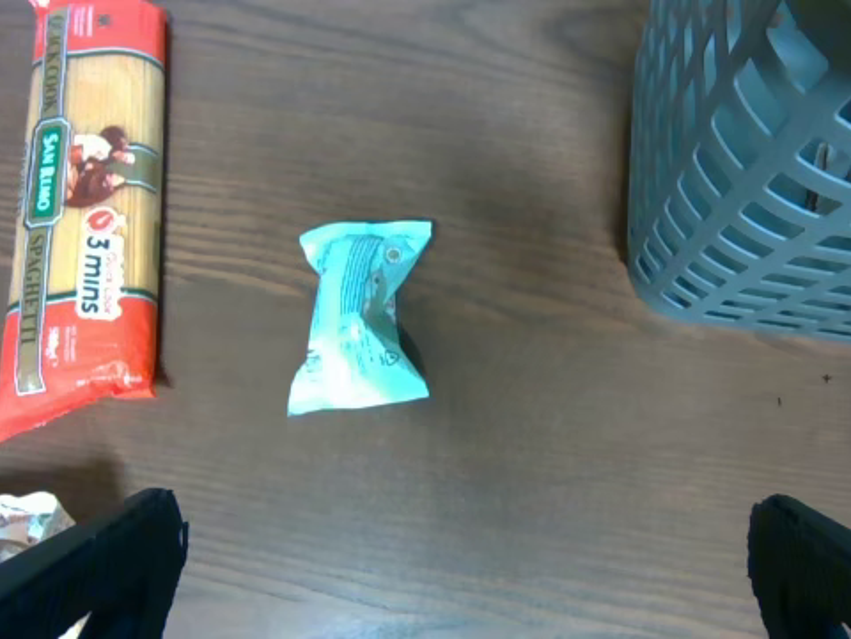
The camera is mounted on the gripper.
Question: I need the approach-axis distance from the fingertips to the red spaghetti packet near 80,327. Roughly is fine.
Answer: 0.22 metres

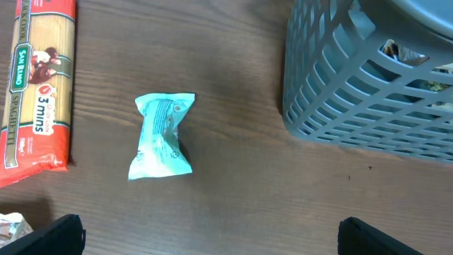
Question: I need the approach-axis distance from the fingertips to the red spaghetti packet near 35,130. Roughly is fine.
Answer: 0.23 metres

